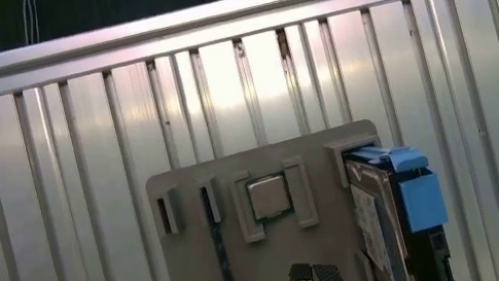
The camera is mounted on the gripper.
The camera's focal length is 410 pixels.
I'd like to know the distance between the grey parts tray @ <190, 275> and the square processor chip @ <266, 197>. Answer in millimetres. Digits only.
96

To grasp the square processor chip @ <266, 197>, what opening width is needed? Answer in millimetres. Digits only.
32

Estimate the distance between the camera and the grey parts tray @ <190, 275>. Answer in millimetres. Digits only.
352

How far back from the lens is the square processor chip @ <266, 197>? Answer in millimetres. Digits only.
347

